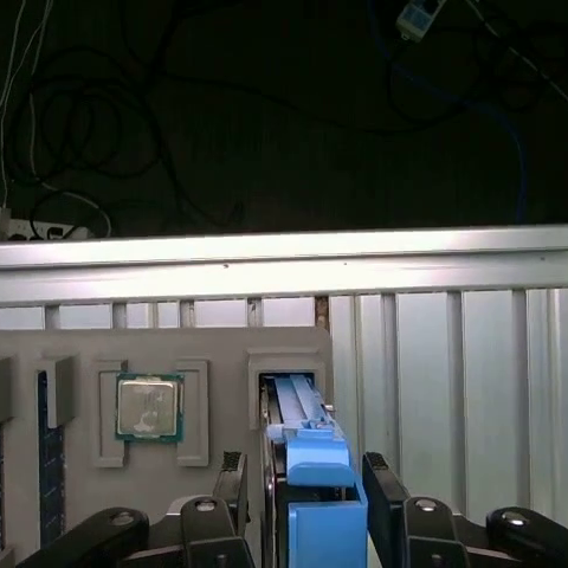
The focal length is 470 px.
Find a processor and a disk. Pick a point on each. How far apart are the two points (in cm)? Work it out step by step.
Processor: pixel (148, 408), depth ~ 25.6 cm
Disk: pixel (318, 503), depth ~ 11.9 cm
Gap across the image ~ 8.3 cm
Depth gap = 25.6 - 11.9 = 13.7 cm
Distance = sqrt(gap across the image**2 + depth gap**2) = sqrt(8.3**2 + 13.7**2) = 16.0 cm
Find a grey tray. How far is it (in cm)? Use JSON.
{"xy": [223, 356], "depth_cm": 26.9}
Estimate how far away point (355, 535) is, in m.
0.115
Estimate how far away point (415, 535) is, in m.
0.097
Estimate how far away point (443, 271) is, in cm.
28.0
